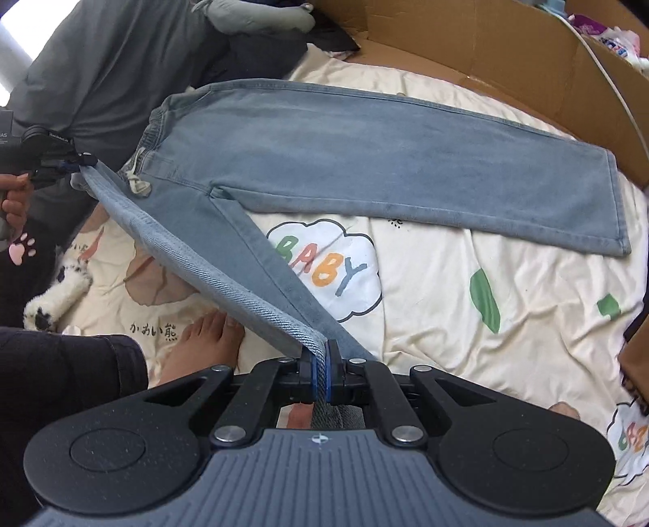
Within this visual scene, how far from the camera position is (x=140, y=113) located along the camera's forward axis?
52.6 centimetres

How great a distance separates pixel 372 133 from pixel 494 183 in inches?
7.93

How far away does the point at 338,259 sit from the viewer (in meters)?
0.375

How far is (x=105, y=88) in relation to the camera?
429mm

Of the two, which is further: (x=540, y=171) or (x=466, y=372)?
(x=540, y=171)

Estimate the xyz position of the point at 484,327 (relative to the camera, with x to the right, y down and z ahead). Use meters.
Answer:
(0.182, 0.059, 0.303)

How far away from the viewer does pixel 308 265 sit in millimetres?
379

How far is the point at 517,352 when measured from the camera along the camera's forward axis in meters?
0.290

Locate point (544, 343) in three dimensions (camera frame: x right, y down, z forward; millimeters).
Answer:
(267, 82, 285)

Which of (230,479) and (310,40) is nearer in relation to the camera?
(230,479)

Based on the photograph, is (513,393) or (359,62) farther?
(359,62)

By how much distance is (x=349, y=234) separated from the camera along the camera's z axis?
0.385 m

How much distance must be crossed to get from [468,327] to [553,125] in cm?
44.9

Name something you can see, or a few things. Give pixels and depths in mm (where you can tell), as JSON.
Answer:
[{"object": "cream printed bedsheet", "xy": [467, 316], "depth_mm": 314}, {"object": "dark trouser leg", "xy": [61, 377]}, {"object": "cardboard wall", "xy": [487, 45], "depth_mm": 391}, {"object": "spotted plush", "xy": [57, 296]}]

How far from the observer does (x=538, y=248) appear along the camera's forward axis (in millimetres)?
325

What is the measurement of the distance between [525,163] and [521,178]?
3.5 cm

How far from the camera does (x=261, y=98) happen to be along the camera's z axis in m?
0.505
